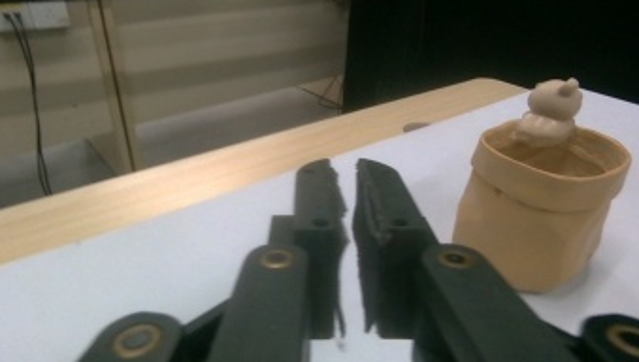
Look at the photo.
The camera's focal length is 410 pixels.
> the depth at the surface at (540, 229)?
20.8 centimeters
> Does this frame include the cup? (Y/N)
Y
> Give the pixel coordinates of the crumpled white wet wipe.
Not visible
> Say the depth of the surface at (285, 2).
146.6 centimeters
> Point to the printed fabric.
Not in frame
